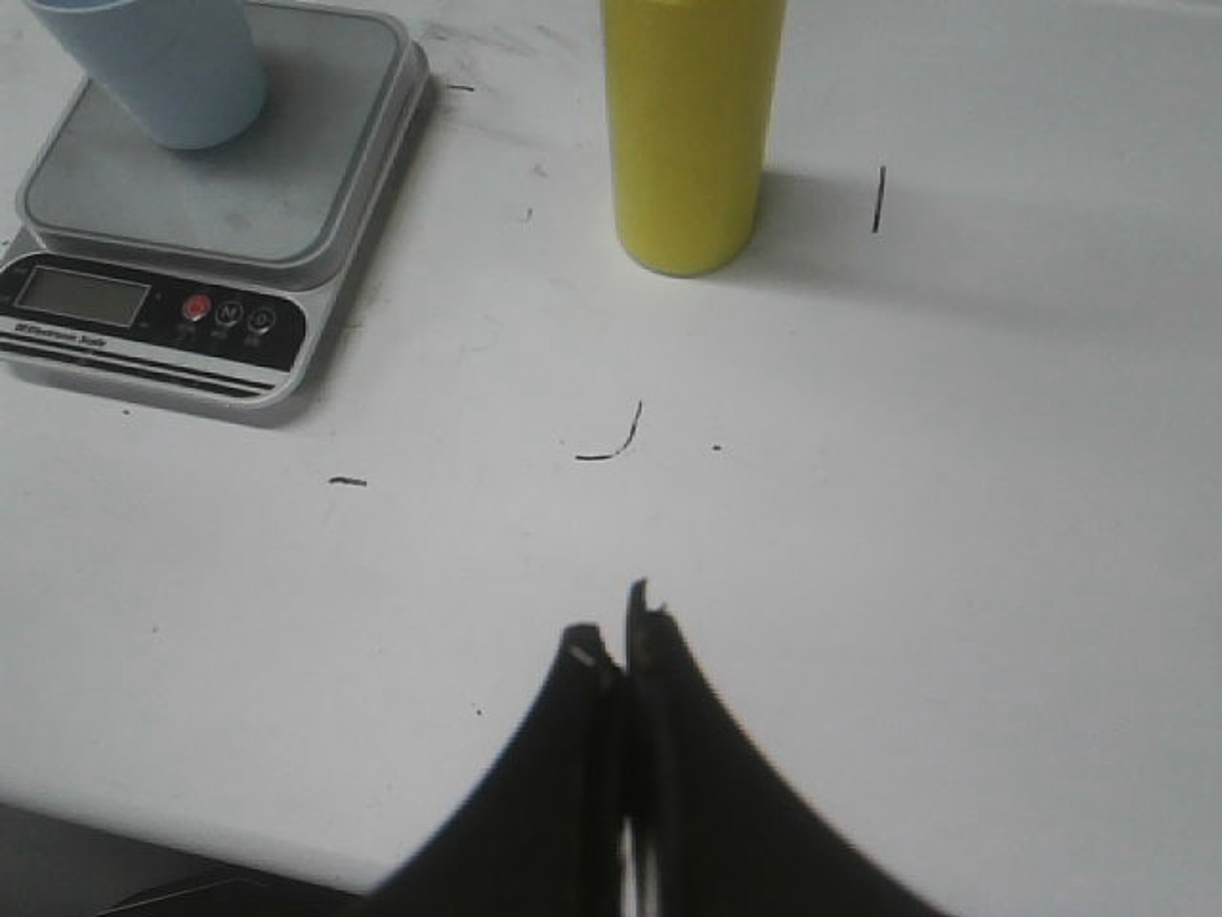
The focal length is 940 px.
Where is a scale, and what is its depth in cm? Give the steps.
Position in the image: (176, 276)
Edge pixels: (52, 135), (359, 252)
Size in the image = sqrt((359 - 52)**2 + (252 - 135)**2) = 329 px
True size ~ 14.8 cm
Depth = focal length * true size / size in the image = 940 * 14.8 / 329 = 42.3 cm
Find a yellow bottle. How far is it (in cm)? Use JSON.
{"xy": [690, 62], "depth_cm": 30.1}
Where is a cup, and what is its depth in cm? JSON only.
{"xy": [176, 62], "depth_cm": 35.6}
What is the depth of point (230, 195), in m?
0.395
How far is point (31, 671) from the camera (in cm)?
34.9
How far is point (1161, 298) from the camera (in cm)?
39.5
